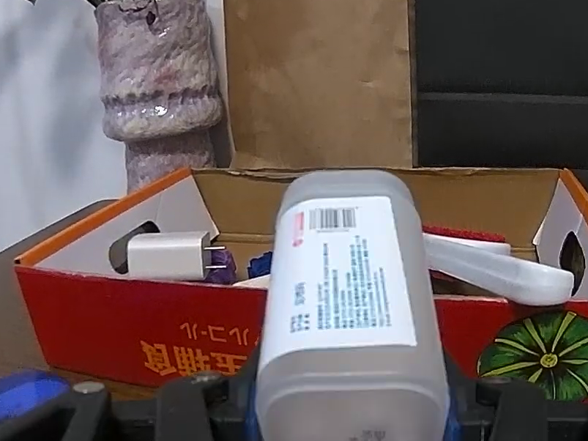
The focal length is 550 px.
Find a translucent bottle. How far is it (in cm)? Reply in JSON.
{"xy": [352, 392], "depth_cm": 9.1}
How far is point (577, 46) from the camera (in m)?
0.41
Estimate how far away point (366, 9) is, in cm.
48.2
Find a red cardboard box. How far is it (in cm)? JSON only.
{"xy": [100, 322], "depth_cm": 26.3}
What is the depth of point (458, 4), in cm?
42.1
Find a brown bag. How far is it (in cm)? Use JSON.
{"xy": [315, 31], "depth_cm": 50.0}
